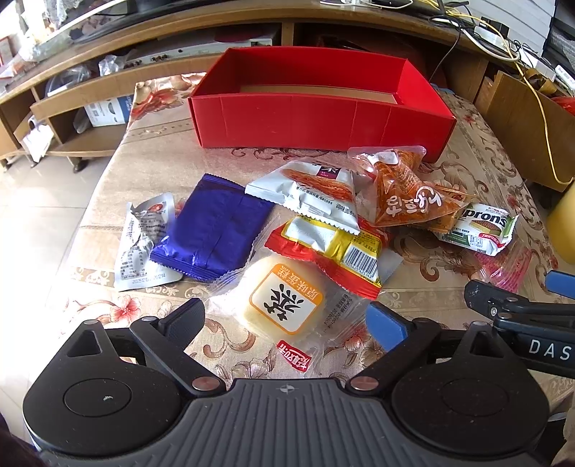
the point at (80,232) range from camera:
8.8 inches.
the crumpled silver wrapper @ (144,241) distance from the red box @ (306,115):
7.5 inches.
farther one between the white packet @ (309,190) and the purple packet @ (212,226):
The purple packet.
